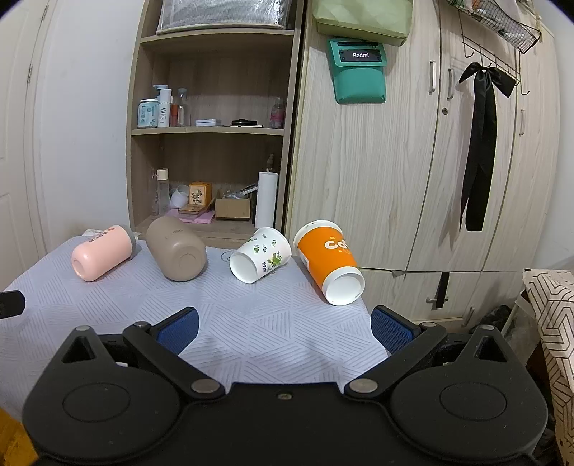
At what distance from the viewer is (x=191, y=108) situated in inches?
33.76

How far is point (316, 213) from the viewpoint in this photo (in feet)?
2.287

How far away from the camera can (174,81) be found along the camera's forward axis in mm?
804

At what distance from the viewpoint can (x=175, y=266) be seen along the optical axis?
35.1 cm

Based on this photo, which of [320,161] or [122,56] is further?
[122,56]

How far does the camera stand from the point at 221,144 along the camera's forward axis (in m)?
0.923

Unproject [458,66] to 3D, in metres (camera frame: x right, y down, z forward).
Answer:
(0.499, -0.525, 0.512)

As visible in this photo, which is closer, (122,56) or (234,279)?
(234,279)

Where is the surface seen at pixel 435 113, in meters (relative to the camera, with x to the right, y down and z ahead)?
(0.412, -0.371, 0.580)

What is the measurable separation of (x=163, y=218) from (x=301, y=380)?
31.7cm

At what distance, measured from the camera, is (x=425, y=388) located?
0.169 ft

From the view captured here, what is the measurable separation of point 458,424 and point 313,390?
3.5cm

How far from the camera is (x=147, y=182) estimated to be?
0.802 meters

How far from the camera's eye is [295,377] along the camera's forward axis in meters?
0.244

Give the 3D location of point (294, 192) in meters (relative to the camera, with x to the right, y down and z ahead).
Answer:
(0.024, -0.145, 0.674)

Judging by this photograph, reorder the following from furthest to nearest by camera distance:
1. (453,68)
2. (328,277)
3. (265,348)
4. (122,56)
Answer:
(122,56)
(453,68)
(328,277)
(265,348)

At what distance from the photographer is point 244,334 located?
11.57 inches

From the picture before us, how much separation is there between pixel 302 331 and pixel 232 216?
621 mm

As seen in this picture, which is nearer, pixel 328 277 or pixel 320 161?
pixel 328 277

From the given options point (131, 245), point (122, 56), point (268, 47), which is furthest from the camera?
point (122, 56)

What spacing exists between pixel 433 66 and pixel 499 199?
502 mm

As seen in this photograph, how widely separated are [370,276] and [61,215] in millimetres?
1503

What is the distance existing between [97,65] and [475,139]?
58.74 inches
